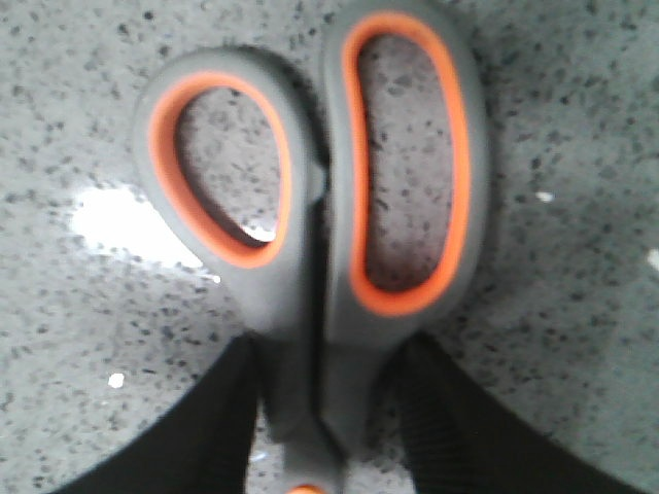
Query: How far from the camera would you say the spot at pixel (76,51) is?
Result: About 0.118 m
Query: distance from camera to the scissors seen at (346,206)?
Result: About 0.111 m
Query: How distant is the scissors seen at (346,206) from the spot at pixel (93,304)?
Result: About 0.070 m
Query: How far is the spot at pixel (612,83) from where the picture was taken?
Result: About 0.111 m
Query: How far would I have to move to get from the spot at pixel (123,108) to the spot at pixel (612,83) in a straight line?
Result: About 0.110 m
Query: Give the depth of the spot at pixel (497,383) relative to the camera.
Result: About 0.124 m
